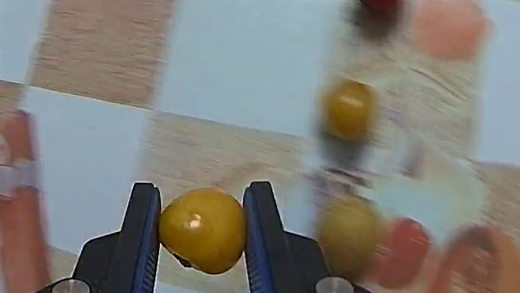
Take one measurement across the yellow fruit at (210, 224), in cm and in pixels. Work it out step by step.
Actual size ~ 2.0 cm
Endpoints: (177, 260), (235, 199)
Size in pixels = sqrt((235 - 177)**2 + (260 - 199)**2) = 84 px
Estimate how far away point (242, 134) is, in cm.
18.3
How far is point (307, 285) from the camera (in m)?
0.077
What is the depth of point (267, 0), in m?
0.194
